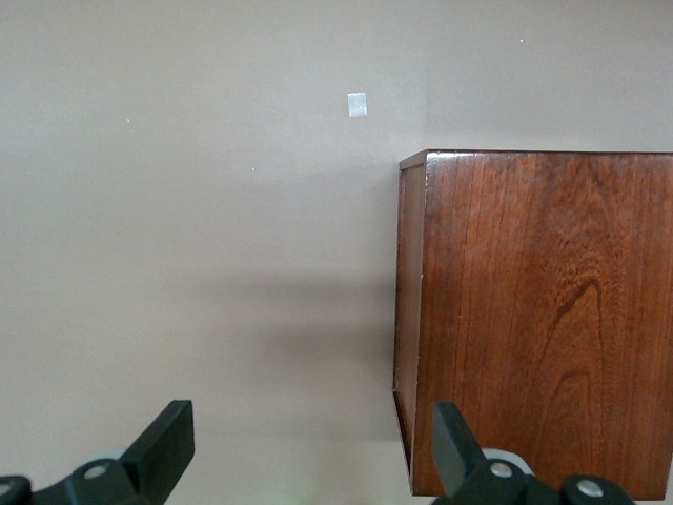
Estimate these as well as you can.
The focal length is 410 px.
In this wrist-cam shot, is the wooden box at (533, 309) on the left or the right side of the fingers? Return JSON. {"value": "right"}
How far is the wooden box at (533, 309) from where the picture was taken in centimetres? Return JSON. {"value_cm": 38}
